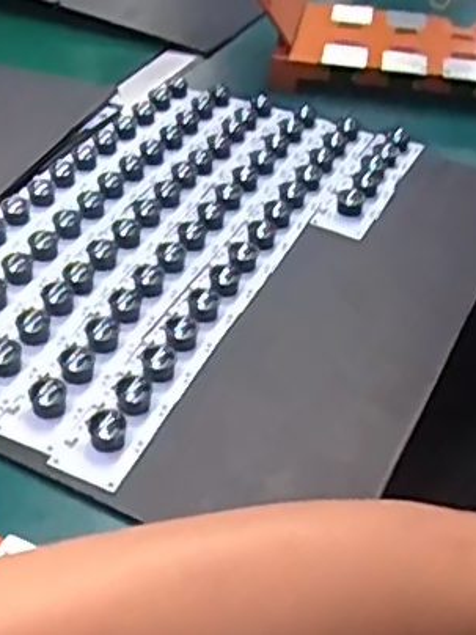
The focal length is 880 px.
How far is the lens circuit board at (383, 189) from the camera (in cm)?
75.6
